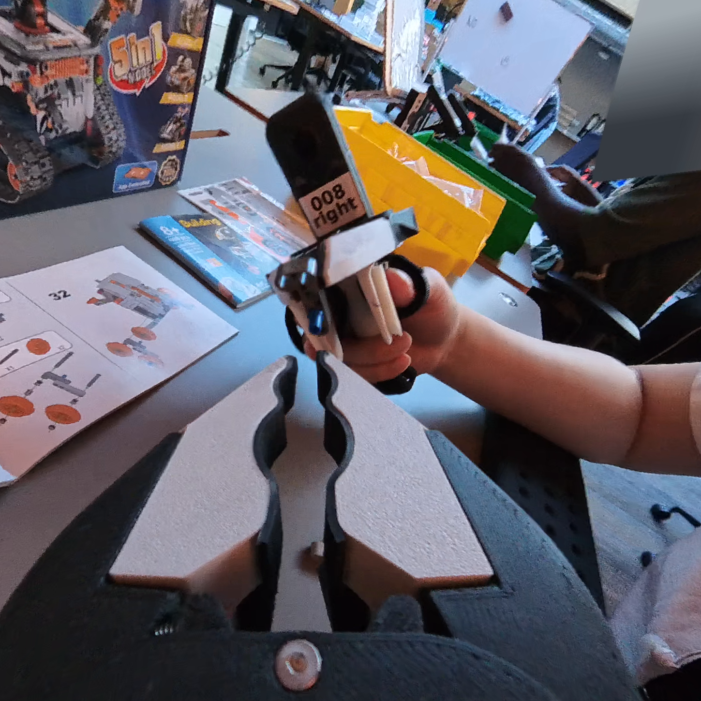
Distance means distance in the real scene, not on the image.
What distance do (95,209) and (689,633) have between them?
0.541m

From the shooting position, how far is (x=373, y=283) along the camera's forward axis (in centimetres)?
18.8

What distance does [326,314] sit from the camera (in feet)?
0.505

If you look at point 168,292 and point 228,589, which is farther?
point 168,292

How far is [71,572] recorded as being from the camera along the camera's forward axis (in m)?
0.056

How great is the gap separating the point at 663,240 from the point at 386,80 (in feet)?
2.691

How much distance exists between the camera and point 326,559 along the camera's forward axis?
21.0cm

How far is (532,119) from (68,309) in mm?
4155

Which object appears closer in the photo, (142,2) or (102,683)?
(102,683)

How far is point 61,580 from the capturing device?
55mm

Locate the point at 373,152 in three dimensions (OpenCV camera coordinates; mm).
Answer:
(22, -254, 551)

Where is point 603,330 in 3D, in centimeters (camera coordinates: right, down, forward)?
(55.2, -3.4, 95.1)

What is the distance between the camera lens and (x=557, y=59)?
3.329 meters

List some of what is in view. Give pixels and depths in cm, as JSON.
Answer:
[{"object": "table", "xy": [242, 149], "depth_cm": 61.6}, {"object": "open instruction booklet", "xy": [36, 355], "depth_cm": 20.8}, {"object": "black perforated board", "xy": [549, 491], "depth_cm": 33.0}, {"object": "toy box", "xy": [21, 69], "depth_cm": 24.2}, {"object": "small blue booklet", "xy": [217, 255], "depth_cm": 37.3}]

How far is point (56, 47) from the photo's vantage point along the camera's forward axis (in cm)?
25.5

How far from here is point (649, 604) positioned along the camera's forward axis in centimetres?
28.9

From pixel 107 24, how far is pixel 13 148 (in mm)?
107

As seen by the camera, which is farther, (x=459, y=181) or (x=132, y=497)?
(x=459, y=181)
